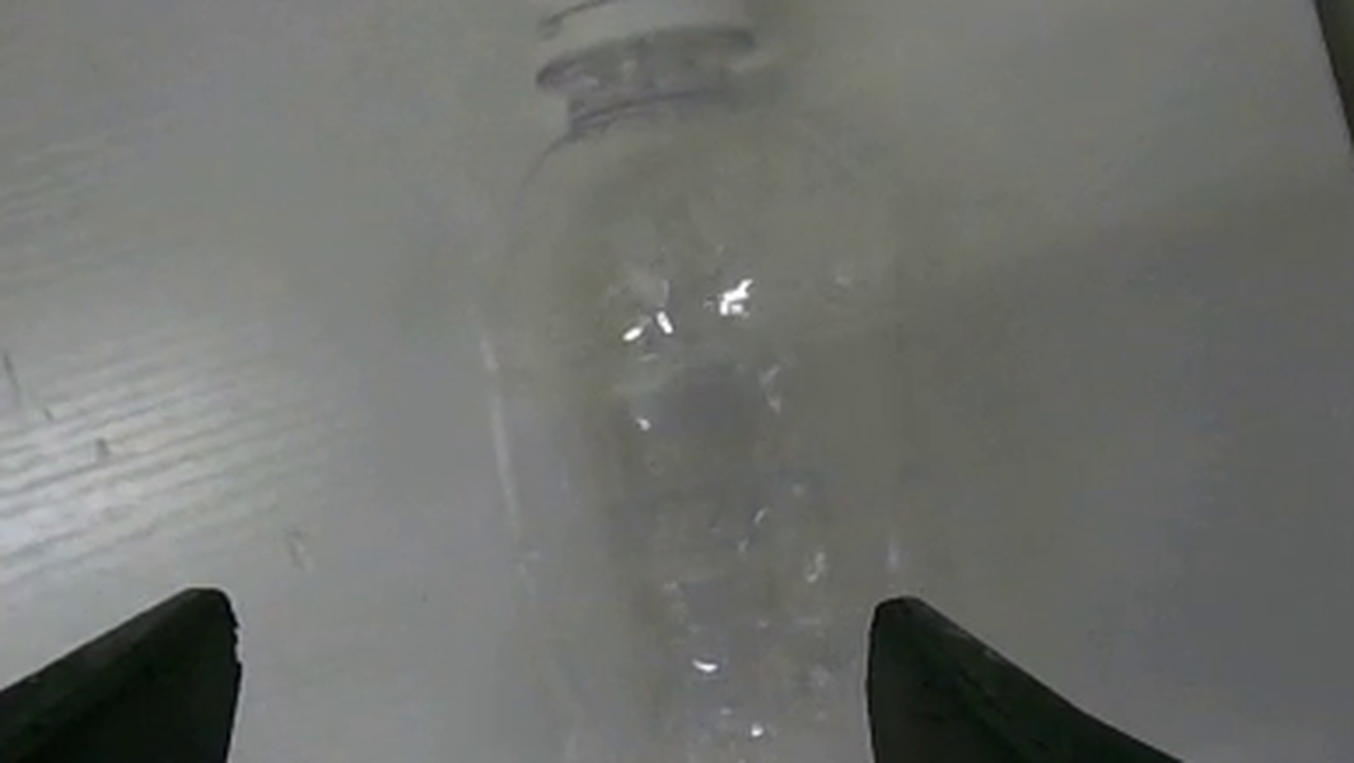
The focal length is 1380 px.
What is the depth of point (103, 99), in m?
0.233
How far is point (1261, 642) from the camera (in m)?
0.242
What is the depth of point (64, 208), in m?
0.234
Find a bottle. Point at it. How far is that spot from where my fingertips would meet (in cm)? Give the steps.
Where the fingertips would meet: at (543, 628), depth ≈ 14.9 cm
Bottle: at (694, 306), depth ≈ 23.6 cm
Forward = object depth - fingertip depth = 23.6 - 14.9 = 8.7 cm
Right of the fingertips ≈ 2.2 cm
Down from the fingertips ≈ -4.4 cm
Total distance = √(forward² + right² + down²) = √(8.7² + 2.2² + (-4.4)²) = 10.0 cm
